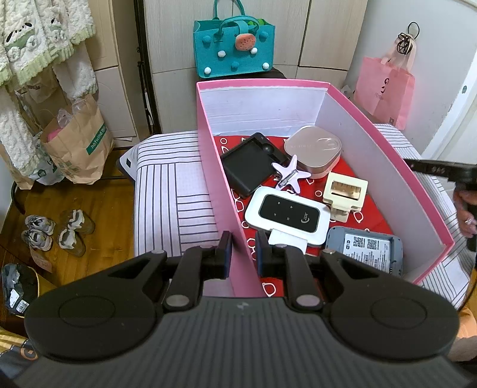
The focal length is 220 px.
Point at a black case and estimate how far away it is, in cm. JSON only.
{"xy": [250, 159], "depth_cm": 29.6}
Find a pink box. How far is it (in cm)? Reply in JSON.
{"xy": [385, 167], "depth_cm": 23.4}
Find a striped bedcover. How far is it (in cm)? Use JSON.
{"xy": [172, 191], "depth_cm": 28.2}
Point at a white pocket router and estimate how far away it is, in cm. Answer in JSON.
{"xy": [287, 219], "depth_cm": 24.8}
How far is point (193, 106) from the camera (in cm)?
103.4
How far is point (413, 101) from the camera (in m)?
0.681
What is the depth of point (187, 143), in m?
0.339
